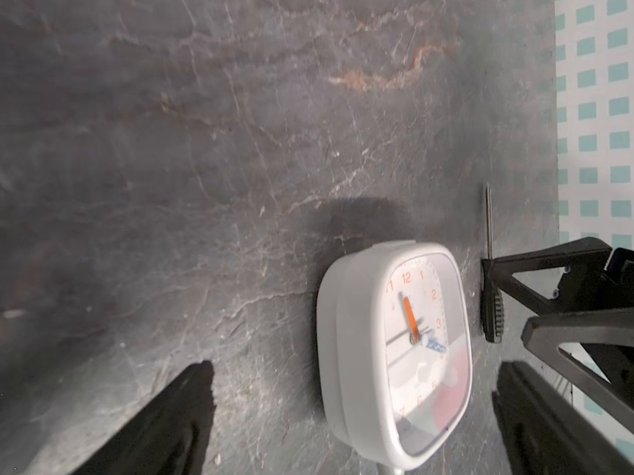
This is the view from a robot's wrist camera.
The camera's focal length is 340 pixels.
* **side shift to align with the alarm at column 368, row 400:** right by 0.007 m
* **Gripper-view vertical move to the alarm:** down
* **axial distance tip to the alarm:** 0.028 m
